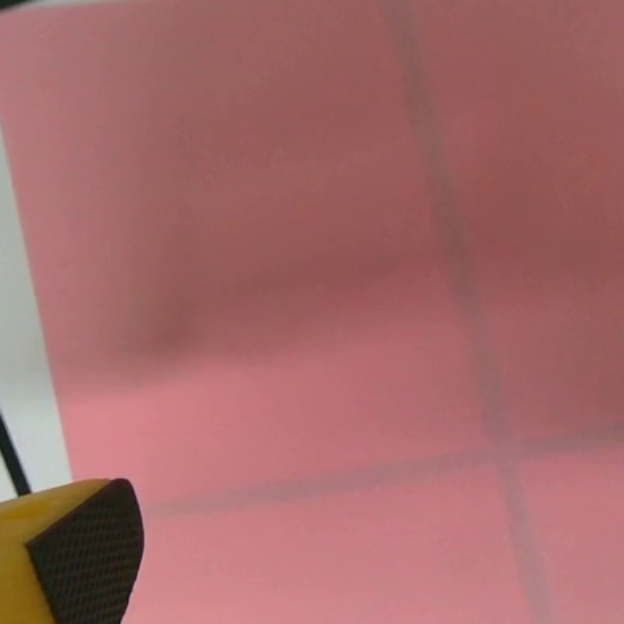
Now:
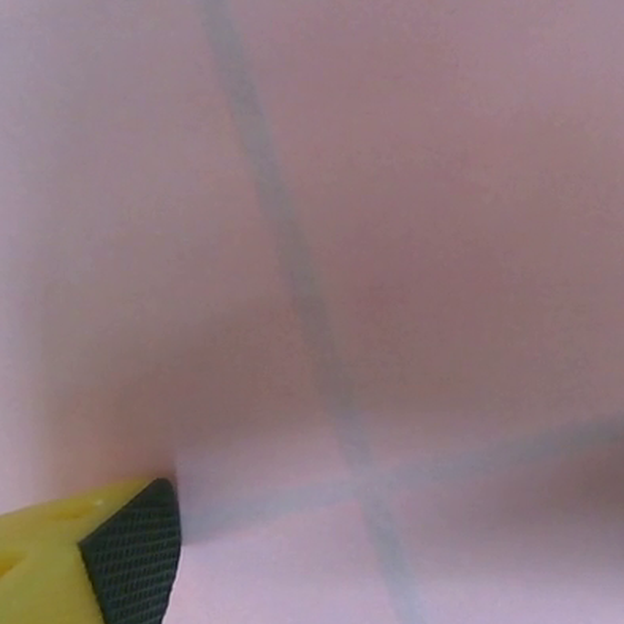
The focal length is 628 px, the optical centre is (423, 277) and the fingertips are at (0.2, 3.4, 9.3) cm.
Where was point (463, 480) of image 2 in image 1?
[583, 455]
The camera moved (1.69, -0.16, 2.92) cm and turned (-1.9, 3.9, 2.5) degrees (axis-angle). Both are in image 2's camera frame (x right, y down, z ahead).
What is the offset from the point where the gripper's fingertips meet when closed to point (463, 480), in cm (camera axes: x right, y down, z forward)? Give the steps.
In image 1: (583, 455)
Lens distortion: small
Corrected for the turn = (583, 455) rotated by (1.9, -3.9, -2.5) degrees = (544, 424)
Shift in x = 544 - 463 = 81 px
Pixels from centre = 544 - 423 = 121 px
Depth = (focal length * move right - pixels from centre * move ahead) / shift = (628 * 1.69 - 121 * 2.92) / 81 = (1061.32 - 353.32) / 81 = 708 / 81 = 8.7 cm
Right of the camera = (x - centre x) * depth / focal length = (463 - 423) * 8.7 / 628 = 0.6 cm
Down from the camera = (y - centre y) * depth / focal length = (480 - 277) * 8.7 / 628 = 2.8 cm
Offset = (right, down, depth) - fingertips = (0.6, 2.8, 8.7) - (0.2, 3.4, 9.3) = (0.4, -0.6, -0.6) cm
Between the fingers? yes
